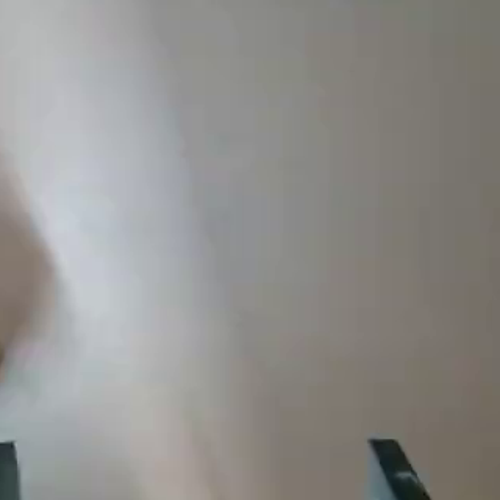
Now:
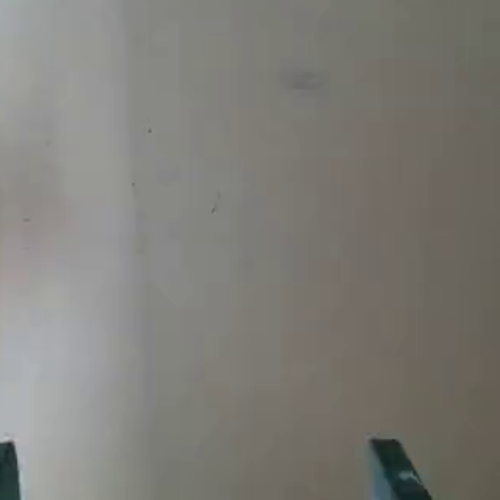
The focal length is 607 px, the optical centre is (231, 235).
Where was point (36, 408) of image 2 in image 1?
[141, 390]
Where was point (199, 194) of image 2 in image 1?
[265, 147]
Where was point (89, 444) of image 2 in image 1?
[202, 417]
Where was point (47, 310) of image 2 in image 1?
[125, 297]
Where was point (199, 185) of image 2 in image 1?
[263, 136]
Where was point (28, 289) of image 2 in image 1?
[101, 280]
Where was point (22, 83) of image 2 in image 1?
[26, 52]
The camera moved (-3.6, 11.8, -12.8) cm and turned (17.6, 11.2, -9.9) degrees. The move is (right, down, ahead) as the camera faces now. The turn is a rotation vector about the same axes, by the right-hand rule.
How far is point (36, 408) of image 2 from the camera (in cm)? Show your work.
Match in image 1: (141, 390)
Lens distortion: small
With the camera's turn undone = (141, 390) rotated by (-17.6, -11.2, 9.9) degrees = (-58, 595)
Shift in y = 595 - 408 = 187 px
Pixels from centre = 595 - 235 = 360 px
Depth = (focal length * move down - pixels from centre * move ahead) / shift = (607 * 11.8 - 360 * (-12.8)) / 187 = (7162.6 - (-4608)) / 187 = 11770.6 / 187 = 62.9 cm
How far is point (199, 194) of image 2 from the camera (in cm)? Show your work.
Match in image 1: (265, 147)
Lens distortion: small
With the camera's turn undone = (265, 147) rotated by (-17.6, -11.2, 9.9) degrees = (144, 331)
Shift in y = 331 - 194 = 137 px
Pixels from centre = 331 - 235 = 96 px
Depth = (focal length * move down - pixels from centre * move ahead) / shift = (607 * 11.8 - 96 * (-12.8)) / 137 = (7162.6 - (-1228.8)) / 137 = 8391.4 / 137 = 61.3 cm
